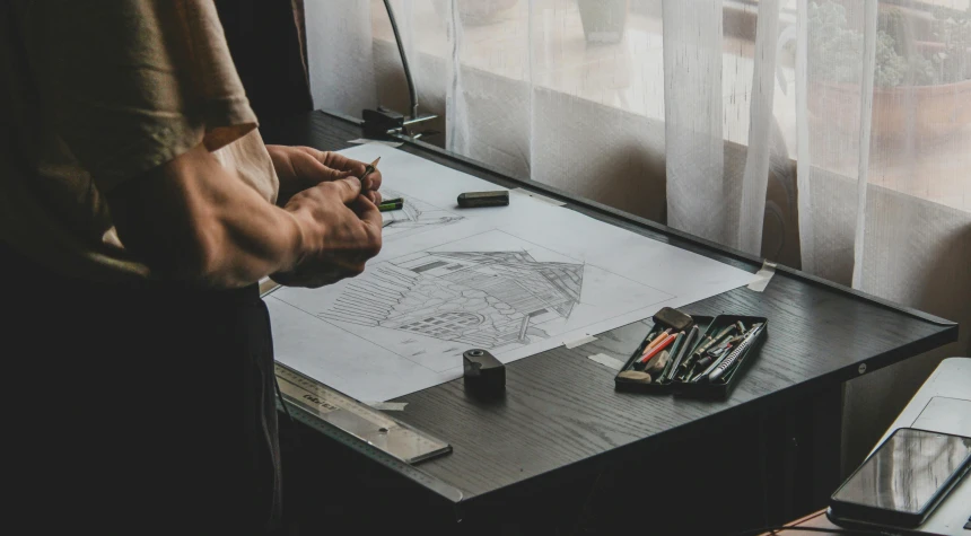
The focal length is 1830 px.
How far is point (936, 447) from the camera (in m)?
1.672
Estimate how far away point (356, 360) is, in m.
1.886
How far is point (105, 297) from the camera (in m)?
1.500
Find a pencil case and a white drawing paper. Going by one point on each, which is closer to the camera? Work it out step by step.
Pencil case: pixel (694, 357), depth ~ 182.5 cm
White drawing paper: pixel (477, 287), depth ~ 205.7 cm
Comparison: 182.5 < 205.7
Closer to the camera: pencil case
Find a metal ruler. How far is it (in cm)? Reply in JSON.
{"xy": [355, 420], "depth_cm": 175.5}
